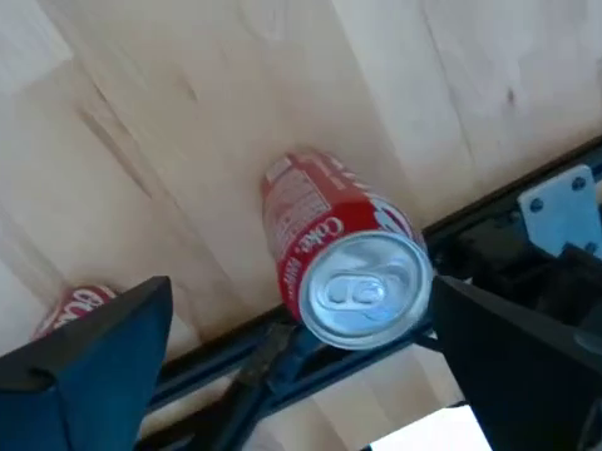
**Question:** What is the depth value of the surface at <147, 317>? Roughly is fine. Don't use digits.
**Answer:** Eight centimetres

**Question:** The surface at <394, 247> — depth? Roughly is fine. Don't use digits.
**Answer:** Sixteen centimetres

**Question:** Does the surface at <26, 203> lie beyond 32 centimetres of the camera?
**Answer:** No

